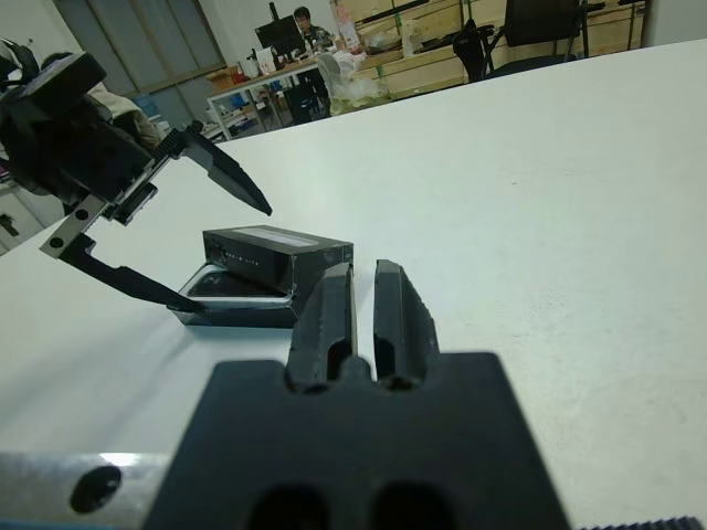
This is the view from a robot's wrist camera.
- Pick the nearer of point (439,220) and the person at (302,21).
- point (439,220)
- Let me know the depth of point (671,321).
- 5.5 inches
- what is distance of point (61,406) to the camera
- 8.1 inches
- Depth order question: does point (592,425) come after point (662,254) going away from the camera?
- nope
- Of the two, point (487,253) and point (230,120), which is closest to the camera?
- point (487,253)
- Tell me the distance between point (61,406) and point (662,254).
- 14.4 inches
